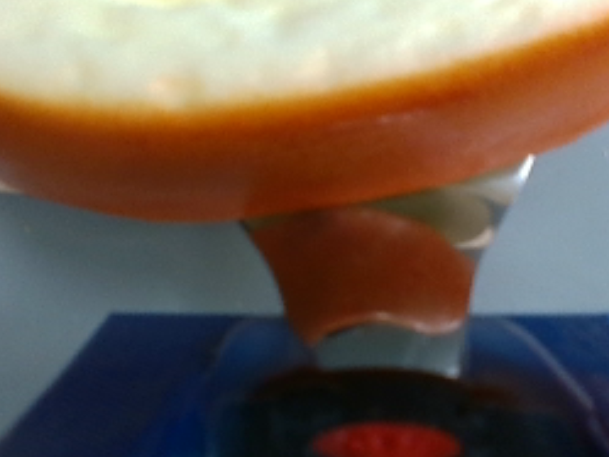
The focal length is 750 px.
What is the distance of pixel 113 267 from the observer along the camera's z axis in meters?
0.13

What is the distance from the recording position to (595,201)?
0.14 metres

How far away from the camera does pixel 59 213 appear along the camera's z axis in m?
0.14

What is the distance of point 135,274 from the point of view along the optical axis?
133 mm

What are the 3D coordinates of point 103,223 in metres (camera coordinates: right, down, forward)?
(-0.037, -0.001, 0.137)

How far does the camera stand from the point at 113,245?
13.5 cm

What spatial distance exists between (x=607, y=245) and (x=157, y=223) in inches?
3.21

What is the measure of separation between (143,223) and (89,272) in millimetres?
13

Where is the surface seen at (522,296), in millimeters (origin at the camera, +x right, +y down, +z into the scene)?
(39, 12, 136)

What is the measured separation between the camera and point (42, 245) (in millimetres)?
136

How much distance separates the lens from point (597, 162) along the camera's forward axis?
140 mm

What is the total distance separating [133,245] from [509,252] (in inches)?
2.70

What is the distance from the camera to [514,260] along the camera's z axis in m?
0.14

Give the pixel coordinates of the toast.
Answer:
[284,67]
